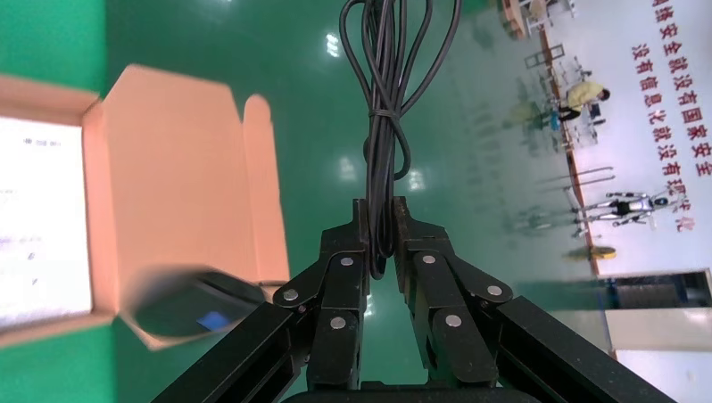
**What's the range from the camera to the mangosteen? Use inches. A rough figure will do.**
not in view

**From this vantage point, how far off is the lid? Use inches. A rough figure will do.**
19

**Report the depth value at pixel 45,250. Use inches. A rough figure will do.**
16

